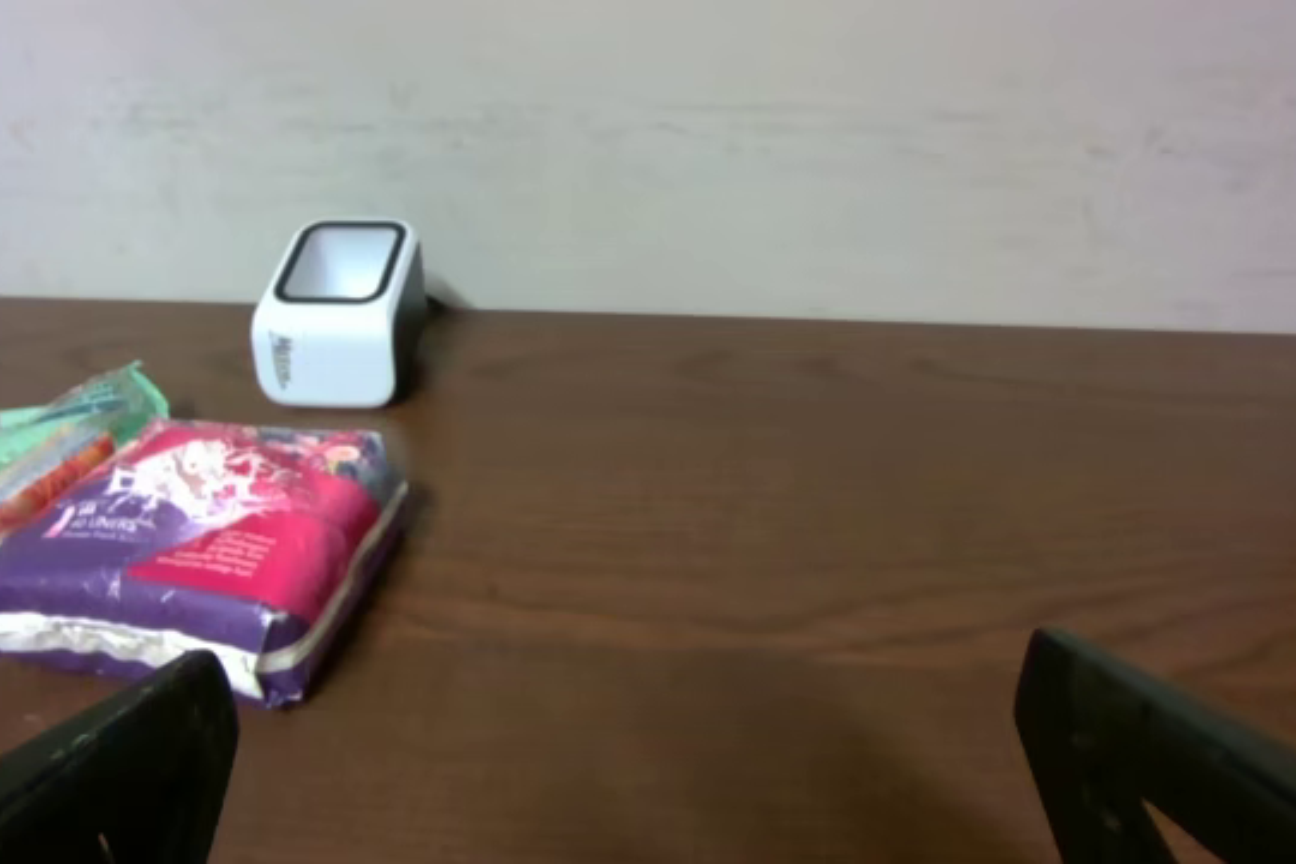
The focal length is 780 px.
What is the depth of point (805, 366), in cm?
53.4
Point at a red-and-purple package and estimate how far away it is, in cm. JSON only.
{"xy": [210, 548], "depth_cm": 28.8}
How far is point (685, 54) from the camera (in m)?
0.511
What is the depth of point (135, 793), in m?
0.075
